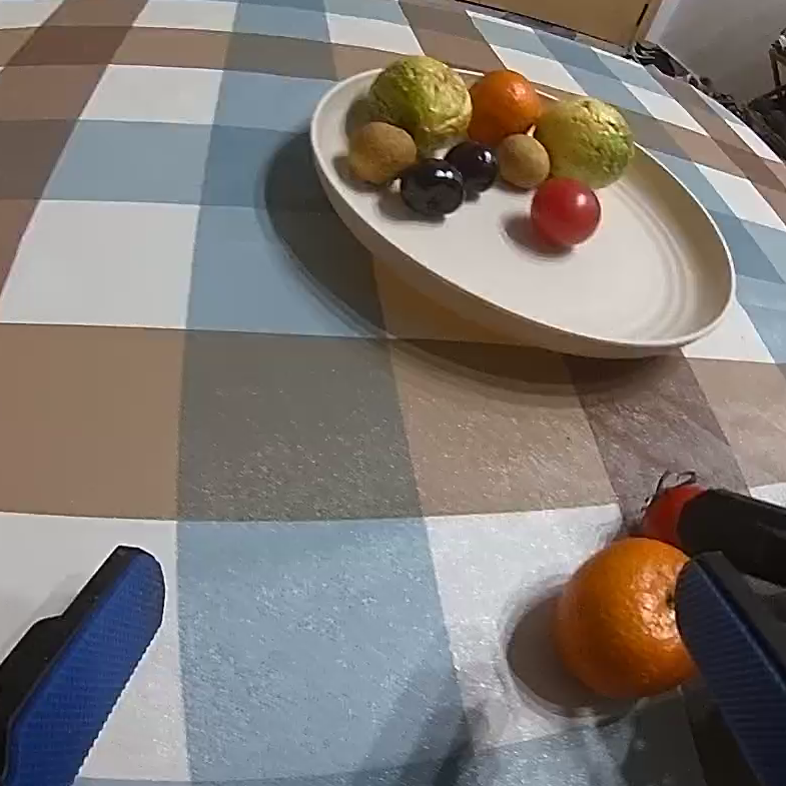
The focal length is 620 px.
Would a gripper entering from the left border of the photo reach the plate at (648, 282) sooner than one entering from the right border?
Answer:
no
After exchanging the two side halves of this picture, would the right half contain the smoother green-yellow fruit at (587, 138)?
Answer:
no
